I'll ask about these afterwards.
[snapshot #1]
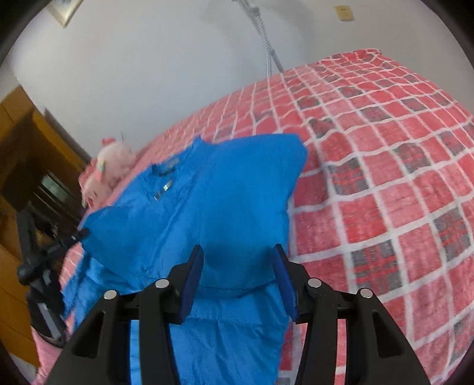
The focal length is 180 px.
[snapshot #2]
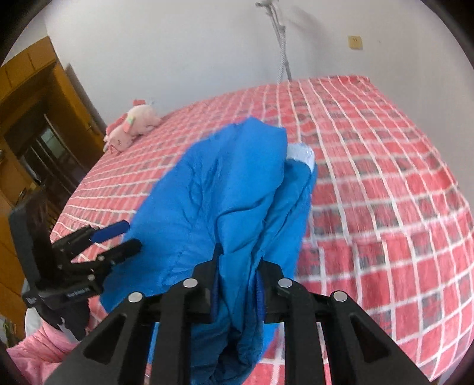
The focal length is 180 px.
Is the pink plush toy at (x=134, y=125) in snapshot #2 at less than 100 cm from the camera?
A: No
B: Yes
B
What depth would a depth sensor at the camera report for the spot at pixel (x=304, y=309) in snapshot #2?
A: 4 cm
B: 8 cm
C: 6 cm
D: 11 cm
C
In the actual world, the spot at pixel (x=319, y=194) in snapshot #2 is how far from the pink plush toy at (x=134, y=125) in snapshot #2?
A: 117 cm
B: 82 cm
B
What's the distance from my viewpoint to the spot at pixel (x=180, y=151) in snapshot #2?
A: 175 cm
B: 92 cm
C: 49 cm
C
